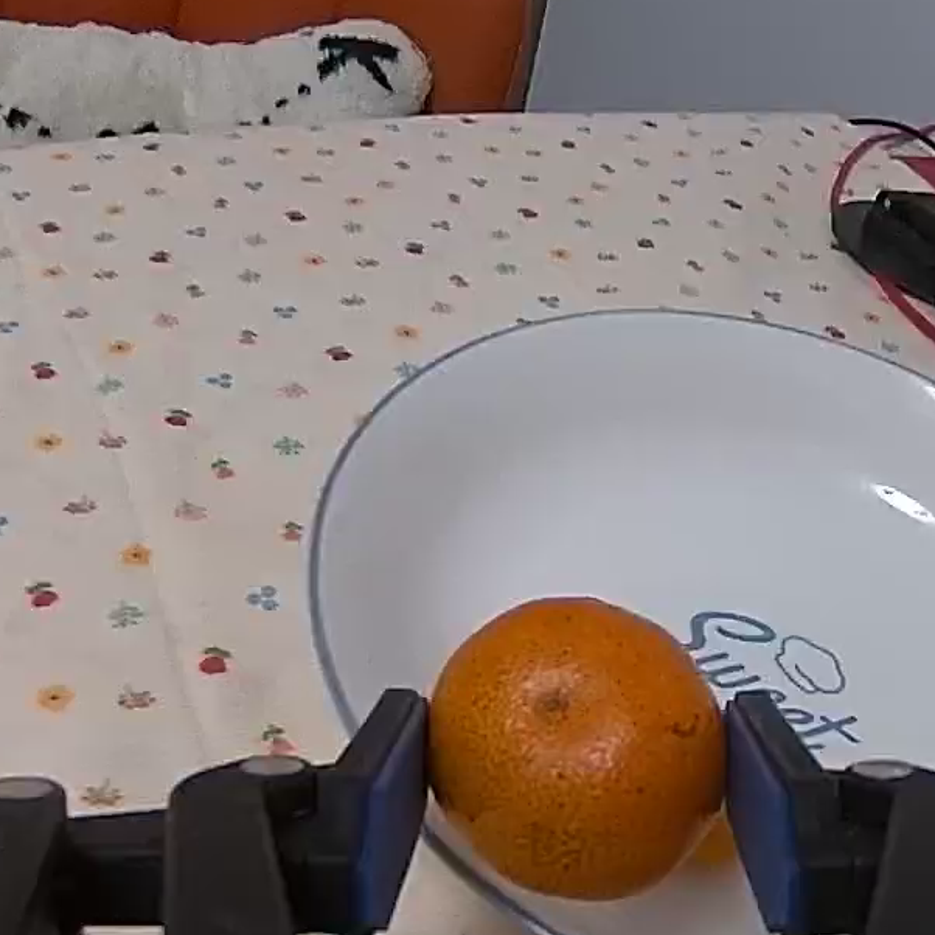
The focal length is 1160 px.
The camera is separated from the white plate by 0.305 meters.
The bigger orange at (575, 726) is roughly 0.037 meters across.
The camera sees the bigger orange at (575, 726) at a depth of 0.141 meters.
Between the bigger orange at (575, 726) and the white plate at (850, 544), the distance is 0.180 meters.
